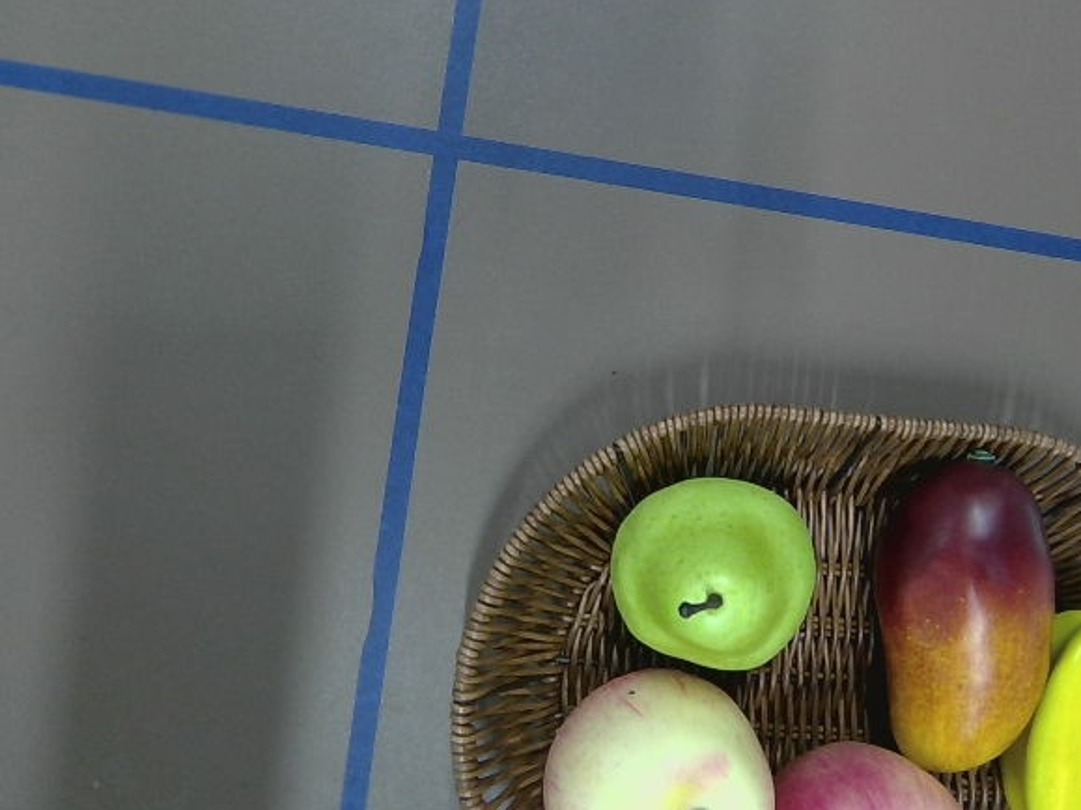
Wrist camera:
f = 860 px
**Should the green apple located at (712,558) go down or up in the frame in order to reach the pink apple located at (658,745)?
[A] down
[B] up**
A

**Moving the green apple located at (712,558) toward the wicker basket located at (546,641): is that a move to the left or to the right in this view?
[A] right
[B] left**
B

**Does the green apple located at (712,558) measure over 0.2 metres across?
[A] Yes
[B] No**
B

